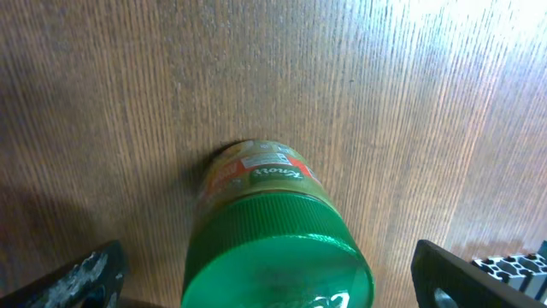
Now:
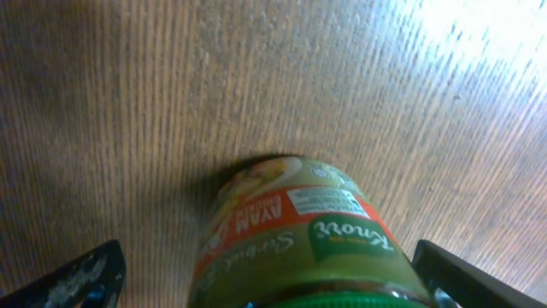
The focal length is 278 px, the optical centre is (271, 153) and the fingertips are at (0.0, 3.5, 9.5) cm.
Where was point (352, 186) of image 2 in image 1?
[288, 151]
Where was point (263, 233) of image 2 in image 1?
[226, 182]
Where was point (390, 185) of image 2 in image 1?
[324, 149]
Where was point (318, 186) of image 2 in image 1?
[260, 153]
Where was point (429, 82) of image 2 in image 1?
[329, 74]
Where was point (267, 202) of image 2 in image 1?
[228, 167]
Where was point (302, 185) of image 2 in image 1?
[250, 154]
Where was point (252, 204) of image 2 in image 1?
[220, 170]
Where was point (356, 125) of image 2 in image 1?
[288, 112]
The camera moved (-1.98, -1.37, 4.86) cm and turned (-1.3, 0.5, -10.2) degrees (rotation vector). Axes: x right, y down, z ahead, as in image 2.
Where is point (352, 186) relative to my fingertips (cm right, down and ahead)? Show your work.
In image 1: (288, 151)
Lens distortion: small
Corrected for the turn = (288, 151) rotated by (1.3, -0.5, 10.2) degrees = (286, 148)
Parallax in x = 286 − 352 = -66 px
Pixels from centre = 286 − 271 = 15 px
Depth = (focal length × move right − pixels from centre × move ahead) ÷ parallax = (278 × (-1.98) − 15 × 4.86) ÷ (-66) = (-550.44 − 72.9) ÷ (-66) = -623.34 ÷ (-66) = 9.4 cm
Right of the camera = (x − centre x) × depth ÷ focal length = (352 − 271) × 9.4 ÷ 278 = 2.7 cm
Down from the camera = (y − centre y) × depth ÷ focal length = (186 − 153) × 9.4 ÷ 278 = 1.1 cm
From the fingertips = (right, down, depth) − fingertips = (2.7, 1.1, 9.4) − (0.0, 3.5, 9.5) = (2.7, -2.4, -0.1) cm
Is that point where the fingertips would close? no
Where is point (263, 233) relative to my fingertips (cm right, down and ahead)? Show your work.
In image 1: (226, 182)
Lens distortion: small
Corrected for the turn = (226, 182) rotated by (1.3, -0.5, 10.2) degrees = (220, 167)
Parallax in y = 167 − 233 = -66 px
Pixels from centre = 167 − 153 = 14 px
Depth = (focal length × move down − pixels from centre × move ahead) ÷ parallax = (278 × (-1.37) − 14 × 4.86) ÷ (-66) = (-380.86 − 68.04) ÷ (-66) = -448.9 ÷ (-66) = 6.8 cm
Right of the camera = (x − centre x) × depth ÷ focal length = (263 − 271) × 6.8 ÷ 278 = -0.2 cm
Down from the camera = (y − centre y) × depth ÷ focal length = (233 − 153) × 6.8 ÷ 278 = 2.0 cm
From the fingertips = (right, down, depth) − fingertips = (-0.2, 2.0, 6.8) − (0.0, 3.5, 9.5) = (-0.2, -1.5, -2.7) cm
Is that point where the fingertips would close? no
